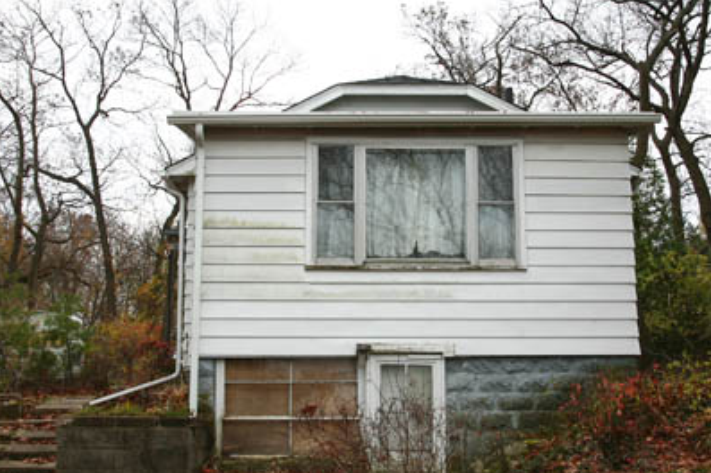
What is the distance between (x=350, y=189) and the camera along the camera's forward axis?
10968 mm

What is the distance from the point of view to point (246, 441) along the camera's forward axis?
10.7 meters

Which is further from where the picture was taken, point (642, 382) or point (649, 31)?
point (649, 31)

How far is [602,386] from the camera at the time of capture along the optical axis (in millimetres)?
10226

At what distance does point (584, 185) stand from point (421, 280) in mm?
2230

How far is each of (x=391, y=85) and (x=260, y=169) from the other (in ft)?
6.62

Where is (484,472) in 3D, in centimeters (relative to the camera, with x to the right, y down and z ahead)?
(145, 265, 1052)

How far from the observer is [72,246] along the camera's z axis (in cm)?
3767

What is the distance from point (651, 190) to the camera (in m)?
16.7

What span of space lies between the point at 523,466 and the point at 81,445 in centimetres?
467

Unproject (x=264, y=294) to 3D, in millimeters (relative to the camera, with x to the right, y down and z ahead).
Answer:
(-1046, 669, 10790)

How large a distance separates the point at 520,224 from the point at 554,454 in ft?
8.61

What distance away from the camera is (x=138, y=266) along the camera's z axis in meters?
39.1

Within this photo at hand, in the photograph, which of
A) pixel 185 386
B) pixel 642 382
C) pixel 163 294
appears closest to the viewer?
pixel 642 382

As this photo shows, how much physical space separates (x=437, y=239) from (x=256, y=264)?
211 cm

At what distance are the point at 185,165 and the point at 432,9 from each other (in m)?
16.5

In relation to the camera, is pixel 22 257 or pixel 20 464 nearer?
pixel 20 464

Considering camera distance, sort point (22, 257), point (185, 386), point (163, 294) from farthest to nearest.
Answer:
point (22, 257)
point (163, 294)
point (185, 386)

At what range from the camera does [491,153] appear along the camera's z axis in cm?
1104

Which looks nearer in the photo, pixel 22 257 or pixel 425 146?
pixel 425 146

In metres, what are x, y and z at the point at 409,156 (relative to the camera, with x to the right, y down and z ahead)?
(0.63, -0.93, 11.02)

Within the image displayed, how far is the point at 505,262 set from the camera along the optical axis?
10.8 meters

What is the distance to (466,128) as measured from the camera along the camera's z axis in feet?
35.9
